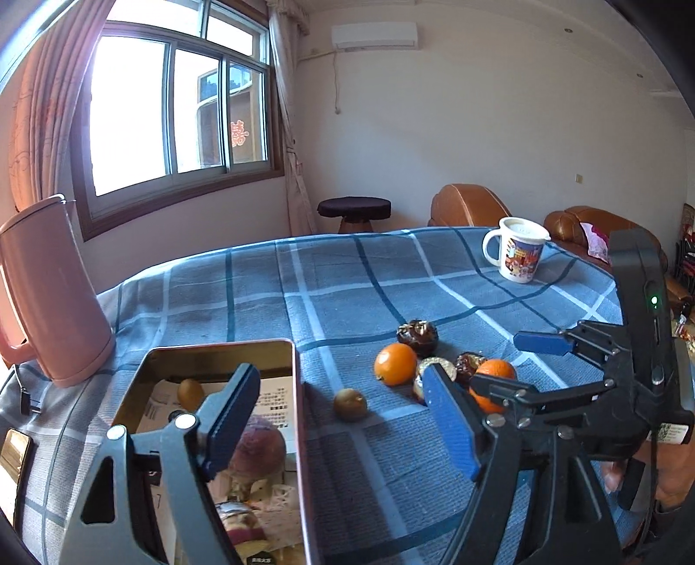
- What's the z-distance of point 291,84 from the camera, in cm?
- about 171.8 cm
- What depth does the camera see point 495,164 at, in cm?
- about 192.6 cm
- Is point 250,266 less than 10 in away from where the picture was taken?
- nope
